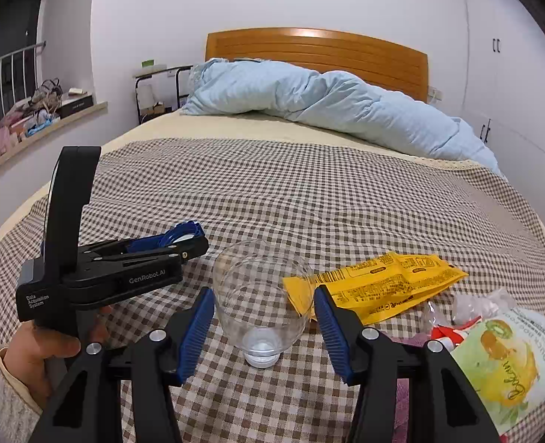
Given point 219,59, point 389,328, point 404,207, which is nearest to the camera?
point 389,328

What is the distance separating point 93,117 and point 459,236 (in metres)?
1.967

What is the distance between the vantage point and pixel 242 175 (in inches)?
17.53

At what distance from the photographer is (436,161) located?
1.912 feet

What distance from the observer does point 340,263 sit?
26.5 centimetres

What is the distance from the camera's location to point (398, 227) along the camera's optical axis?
32.9cm

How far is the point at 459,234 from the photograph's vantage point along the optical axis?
0.313 m

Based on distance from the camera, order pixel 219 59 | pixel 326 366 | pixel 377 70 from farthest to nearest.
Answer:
pixel 377 70
pixel 219 59
pixel 326 366

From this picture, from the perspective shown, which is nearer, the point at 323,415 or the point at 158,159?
the point at 323,415

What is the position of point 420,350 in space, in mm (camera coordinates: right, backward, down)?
(54, -60, 45)

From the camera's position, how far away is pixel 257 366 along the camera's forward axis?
0.155 metres

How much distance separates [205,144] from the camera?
0.627 m

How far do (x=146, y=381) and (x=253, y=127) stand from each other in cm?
84.2

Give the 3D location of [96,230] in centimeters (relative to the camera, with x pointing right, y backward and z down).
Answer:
(-28.9, -29.7, 1.1)

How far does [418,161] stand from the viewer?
23.35 inches

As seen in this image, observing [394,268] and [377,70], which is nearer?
[394,268]

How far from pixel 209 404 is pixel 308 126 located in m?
0.875

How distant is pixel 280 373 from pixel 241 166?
416 mm

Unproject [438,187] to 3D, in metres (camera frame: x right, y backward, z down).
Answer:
(0.426, -0.470, -0.091)

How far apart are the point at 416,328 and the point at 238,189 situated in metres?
0.344

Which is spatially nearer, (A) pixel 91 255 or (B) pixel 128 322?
(A) pixel 91 255

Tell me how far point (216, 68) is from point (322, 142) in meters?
0.799

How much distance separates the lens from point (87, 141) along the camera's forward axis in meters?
1.158
